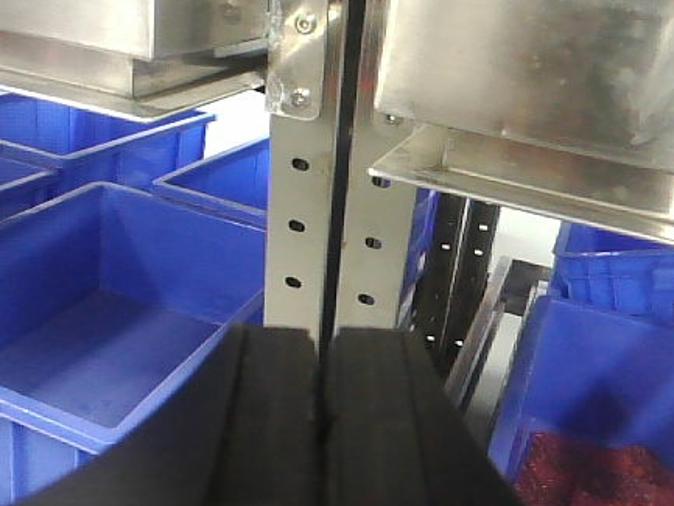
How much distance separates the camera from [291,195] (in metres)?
0.54

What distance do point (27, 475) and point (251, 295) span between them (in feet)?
1.63

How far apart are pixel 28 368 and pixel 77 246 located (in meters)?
0.21

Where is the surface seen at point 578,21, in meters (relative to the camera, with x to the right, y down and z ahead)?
(0.091, -0.088, 0.297)

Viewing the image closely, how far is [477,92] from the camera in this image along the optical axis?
330 mm

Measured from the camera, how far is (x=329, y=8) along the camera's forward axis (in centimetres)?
46.7

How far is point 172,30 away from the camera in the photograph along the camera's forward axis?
39.9cm

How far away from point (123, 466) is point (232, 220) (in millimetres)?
1057

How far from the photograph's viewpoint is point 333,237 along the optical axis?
56.1cm

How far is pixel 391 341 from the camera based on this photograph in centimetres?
11.1

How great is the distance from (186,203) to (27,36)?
0.75 metres

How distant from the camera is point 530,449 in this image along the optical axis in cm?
92.6

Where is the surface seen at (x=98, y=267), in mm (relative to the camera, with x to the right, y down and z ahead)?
(-369, 22, 1192)

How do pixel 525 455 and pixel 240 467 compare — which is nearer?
pixel 240 467

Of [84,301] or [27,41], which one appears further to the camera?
[84,301]

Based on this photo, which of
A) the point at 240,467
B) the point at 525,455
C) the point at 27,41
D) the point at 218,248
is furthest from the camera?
the point at 218,248

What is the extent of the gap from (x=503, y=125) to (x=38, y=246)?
860 millimetres

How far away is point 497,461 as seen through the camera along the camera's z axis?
738mm

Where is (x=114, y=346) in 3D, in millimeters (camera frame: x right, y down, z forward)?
(-307, 128, 1064)

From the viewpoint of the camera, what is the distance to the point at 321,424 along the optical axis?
0.298 ft

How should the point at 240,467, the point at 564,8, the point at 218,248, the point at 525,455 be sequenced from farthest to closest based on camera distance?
the point at 218,248
the point at 525,455
the point at 564,8
the point at 240,467

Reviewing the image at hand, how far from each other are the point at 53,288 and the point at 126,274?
0.437 ft

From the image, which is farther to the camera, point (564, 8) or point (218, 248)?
point (218, 248)
